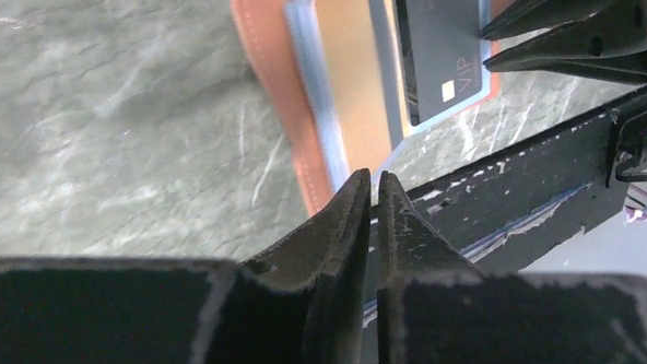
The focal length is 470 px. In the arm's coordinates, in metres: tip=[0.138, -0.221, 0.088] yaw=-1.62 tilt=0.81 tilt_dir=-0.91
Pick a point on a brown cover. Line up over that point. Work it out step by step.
Brown cover: pixel (258, 1)
Spot straight below the gripper: (268, 109)
Gap right in the image ≈ 0.000 m
Gap up in the image ≈ 0.047 m
Image right, in the arm's axes = (cos(yaw), sin(yaw)) = (cos(-1.62), sin(-1.62)) = (-0.049, -0.999)
Image up, in the arm's axes = (-sin(yaw), cos(yaw)) = (0.999, -0.049)
Move = gap right × image right + gap up × image up = 0.000 × (-0.049, -0.999) + 0.047 × (0.999, -0.049) = (0.047, -0.002) m
Goal = tip + move = (0.138, -0.221) + (0.047, -0.002) = (0.185, -0.223) m
Length of the move = √(0.047² + (-0.002)²) = 0.047 m
Lined up to begin with (within 0.02 m)? 0.047 ≥ 0.02, so no
